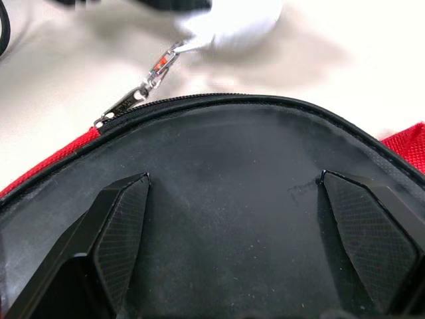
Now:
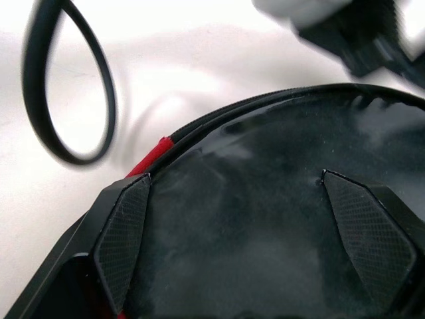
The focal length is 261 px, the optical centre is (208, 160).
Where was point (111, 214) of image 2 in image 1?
on the gripper
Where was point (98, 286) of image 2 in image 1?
on the gripper
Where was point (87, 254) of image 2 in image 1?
on the gripper
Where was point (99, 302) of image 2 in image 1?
on the gripper
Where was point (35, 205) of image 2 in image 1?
out of view
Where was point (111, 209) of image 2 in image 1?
on the gripper
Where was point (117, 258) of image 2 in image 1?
on the gripper
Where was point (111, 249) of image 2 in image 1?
on the gripper
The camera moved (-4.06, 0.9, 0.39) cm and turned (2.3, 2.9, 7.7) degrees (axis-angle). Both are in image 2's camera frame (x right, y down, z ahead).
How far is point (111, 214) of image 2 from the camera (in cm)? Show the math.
Same point in image 1: it moves with the camera, so can't triangulate
Estimated depth: about 6.8 cm
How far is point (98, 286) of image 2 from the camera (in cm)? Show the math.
Same point in image 1: it moves with the camera, so can't triangulate
Estimated depth: about 6.2 cm
